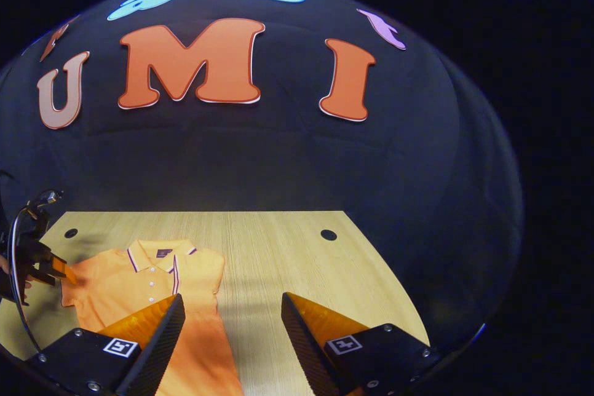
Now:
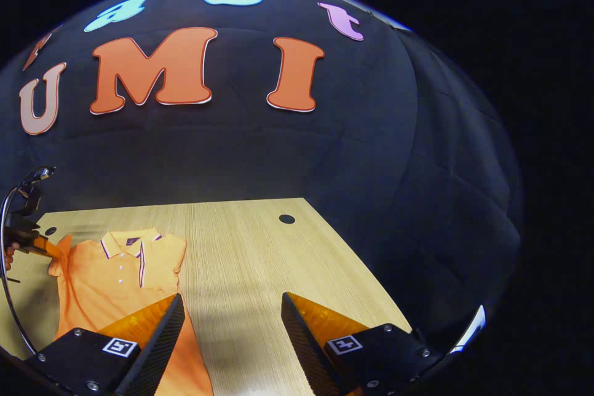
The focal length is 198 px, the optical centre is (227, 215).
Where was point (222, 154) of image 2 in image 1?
[267, 161]
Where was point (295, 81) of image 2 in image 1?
[348, 87]
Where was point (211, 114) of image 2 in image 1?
[257, 116]
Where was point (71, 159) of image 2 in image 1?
[95, 157]
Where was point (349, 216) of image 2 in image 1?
[384, 231]
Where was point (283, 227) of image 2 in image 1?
[325, 244]
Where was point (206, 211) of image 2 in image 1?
[245, 222]
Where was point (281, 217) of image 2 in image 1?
[322, 233]
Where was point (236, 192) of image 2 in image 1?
[277, 203]
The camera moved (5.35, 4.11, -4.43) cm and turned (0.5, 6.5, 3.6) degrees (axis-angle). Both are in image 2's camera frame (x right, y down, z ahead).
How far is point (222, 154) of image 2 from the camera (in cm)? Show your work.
Same point in image 1: (267, 161)
Lens distortion: too large to triangulate
Depth ≈ 56.1 cm
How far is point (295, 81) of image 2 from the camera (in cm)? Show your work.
Same point in image 1: (348, 87)
Lens distortion: too large to triangulate
Depth ≈ 40.7 cm
